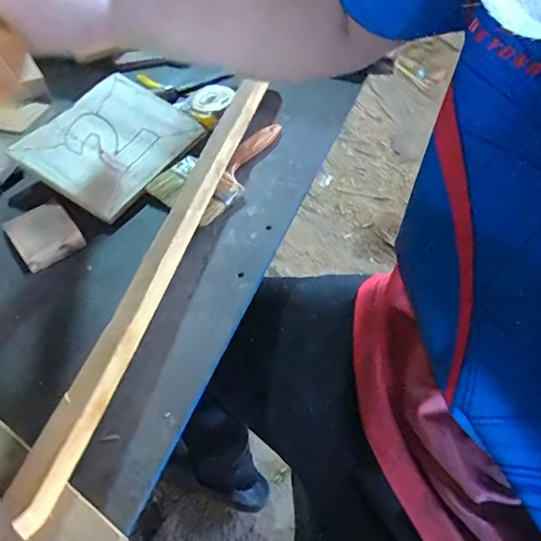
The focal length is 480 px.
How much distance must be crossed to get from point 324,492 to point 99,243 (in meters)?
0.328

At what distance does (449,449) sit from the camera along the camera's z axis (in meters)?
0.335

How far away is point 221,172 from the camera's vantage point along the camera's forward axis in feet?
1.751

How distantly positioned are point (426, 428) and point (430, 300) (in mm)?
92

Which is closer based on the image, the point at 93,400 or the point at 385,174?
the point at 93,400

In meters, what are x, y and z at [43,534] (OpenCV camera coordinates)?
(-0.149, 0.173, 0.315)

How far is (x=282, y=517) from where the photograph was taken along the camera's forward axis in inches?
39.68

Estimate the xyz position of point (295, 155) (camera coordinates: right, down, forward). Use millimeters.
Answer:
(30, -141, 591)

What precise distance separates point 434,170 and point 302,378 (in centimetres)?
26.2

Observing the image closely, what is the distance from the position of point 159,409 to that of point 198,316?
0.093 m

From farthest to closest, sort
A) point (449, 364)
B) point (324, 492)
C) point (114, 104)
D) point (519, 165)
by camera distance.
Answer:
1. point (114, 104)
2. point (324, 492)
3. point (449, 364)
4. point (519, 165)

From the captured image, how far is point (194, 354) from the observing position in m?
0.426

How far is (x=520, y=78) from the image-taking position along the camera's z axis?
25.5 cm

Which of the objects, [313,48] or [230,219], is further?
[230,219]

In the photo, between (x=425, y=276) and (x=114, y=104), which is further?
(x=114, y=104)

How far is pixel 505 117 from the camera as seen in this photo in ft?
0.877

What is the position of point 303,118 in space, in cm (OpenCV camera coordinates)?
(4.3, -19.8, 62.5)

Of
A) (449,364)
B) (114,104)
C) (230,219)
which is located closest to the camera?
(449,364)

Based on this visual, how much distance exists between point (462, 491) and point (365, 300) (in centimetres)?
18.9

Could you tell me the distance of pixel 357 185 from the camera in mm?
1635

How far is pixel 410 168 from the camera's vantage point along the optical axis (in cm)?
170.9

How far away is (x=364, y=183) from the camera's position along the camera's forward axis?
1.639 m
